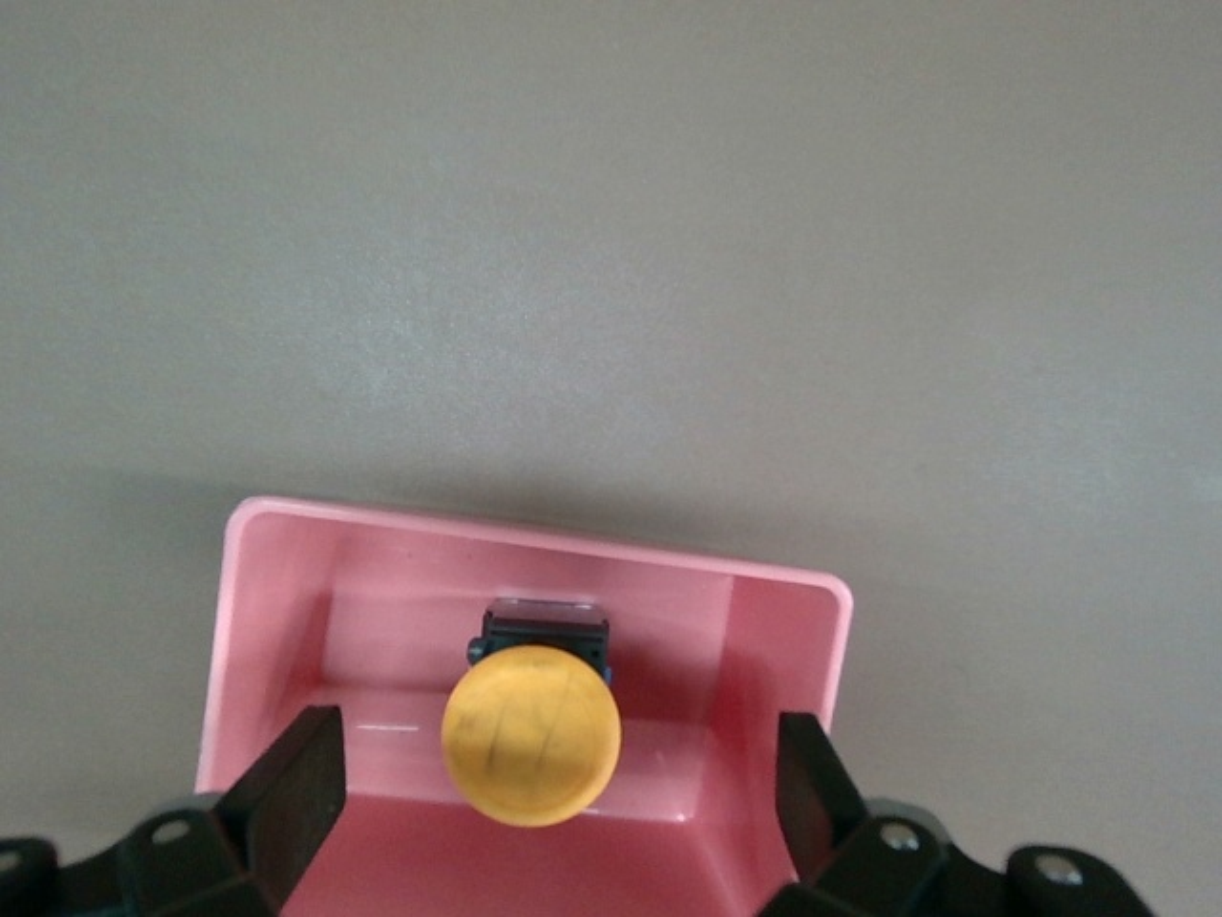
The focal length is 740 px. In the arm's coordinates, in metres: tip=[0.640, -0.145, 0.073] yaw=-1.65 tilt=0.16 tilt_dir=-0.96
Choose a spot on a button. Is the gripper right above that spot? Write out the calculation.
Button: pixel (533, 732)
Going straight down, the gripper lands at: (567, 730)
Gap right in the picture ≈ -0.008 m
Gap up in the picture ≈ 0.003 m
Picture right, in the arm's axes = (cos(yaw), sin(yaw)) = (cos(-1.65), sin(-1.65)) = (-0.079, -0.997)
Picture up, in the arm's axes = (-sin(yaw), cos(yaw)) = (0.997, -0.079)
Move = gap right × picture right + gap up × picture up = -0.008 × (-0.079, -0.997) + 0.003 × (0.997, -0.079) = (0.004, 0.008) m
Target = tip + move = (0.640, -0.145) + (0.004, 0.008) = (0.644, -0.137) m
Length of the move = √(0.004² + 0.008²) = 0.009 m
Lined up (within 0.02 m)? 0.009 < 0.02, so yes
